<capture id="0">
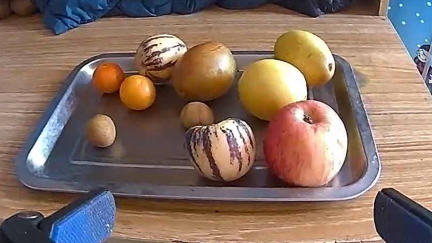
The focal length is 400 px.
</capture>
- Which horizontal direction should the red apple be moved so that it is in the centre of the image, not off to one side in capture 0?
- Left.
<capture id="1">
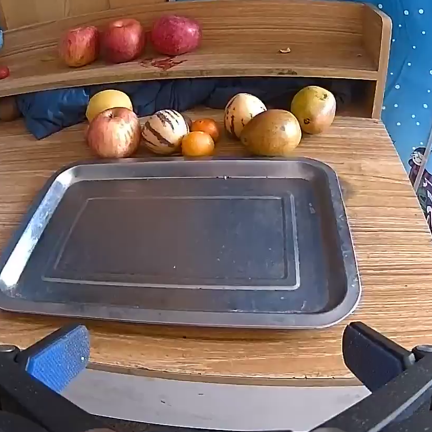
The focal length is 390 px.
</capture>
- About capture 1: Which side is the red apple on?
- Left.
